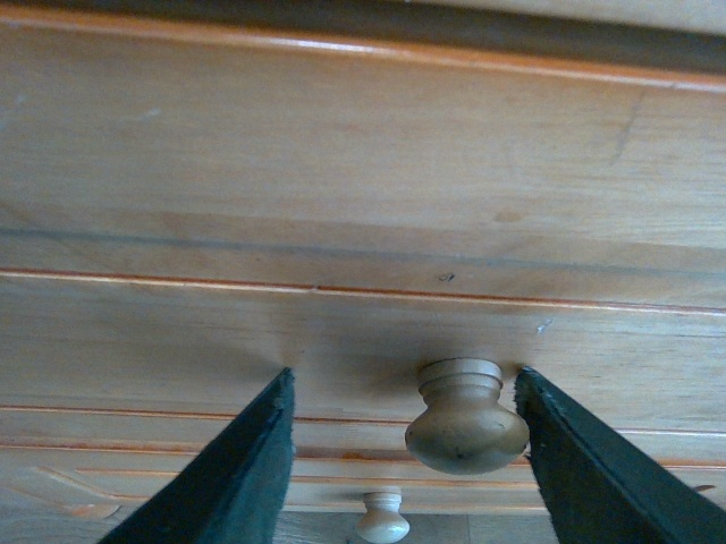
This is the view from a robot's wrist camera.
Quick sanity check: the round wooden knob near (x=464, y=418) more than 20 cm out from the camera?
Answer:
Nope.
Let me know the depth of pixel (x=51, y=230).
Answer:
6.1 cm.
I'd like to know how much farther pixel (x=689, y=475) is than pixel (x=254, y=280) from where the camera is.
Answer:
12.1 cm.
